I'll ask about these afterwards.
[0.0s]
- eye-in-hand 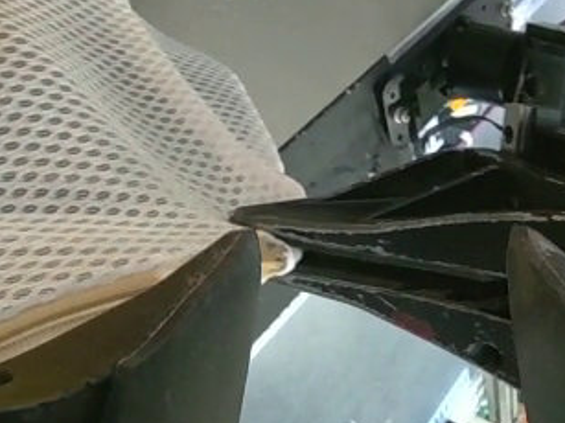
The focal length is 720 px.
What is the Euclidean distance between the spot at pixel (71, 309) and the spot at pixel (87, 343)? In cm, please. 8.5 cm.
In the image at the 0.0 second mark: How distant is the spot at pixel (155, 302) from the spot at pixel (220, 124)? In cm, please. 14.1 cm.
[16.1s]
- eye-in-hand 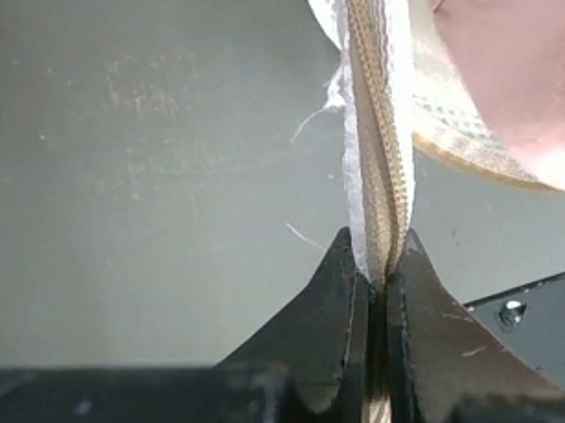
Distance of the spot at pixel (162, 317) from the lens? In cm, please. 36.6 cm.
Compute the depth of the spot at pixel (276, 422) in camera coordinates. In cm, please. 3.9 cm.
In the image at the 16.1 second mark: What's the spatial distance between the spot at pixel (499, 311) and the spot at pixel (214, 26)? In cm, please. 23.7 cm.
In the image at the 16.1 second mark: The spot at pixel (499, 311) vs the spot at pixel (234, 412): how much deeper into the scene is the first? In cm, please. 38.7 cm.
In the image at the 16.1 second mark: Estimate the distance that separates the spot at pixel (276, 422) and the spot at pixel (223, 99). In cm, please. 29.9 cm.
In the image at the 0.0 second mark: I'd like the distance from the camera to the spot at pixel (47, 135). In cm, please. 20.0 cm.
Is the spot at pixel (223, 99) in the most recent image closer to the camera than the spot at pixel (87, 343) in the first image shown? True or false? False.
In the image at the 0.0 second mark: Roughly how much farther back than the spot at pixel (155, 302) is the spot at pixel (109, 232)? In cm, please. 8.5 cm.
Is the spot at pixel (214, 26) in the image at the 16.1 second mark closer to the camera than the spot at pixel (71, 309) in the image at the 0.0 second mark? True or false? False.
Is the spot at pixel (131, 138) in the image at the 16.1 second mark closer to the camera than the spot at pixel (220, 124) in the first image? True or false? False.
